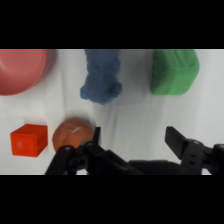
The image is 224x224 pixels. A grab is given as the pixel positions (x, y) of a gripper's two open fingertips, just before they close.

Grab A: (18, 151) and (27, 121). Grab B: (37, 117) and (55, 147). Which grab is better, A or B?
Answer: A

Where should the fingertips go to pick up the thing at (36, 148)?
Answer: [[16, 127], [46, 151]]

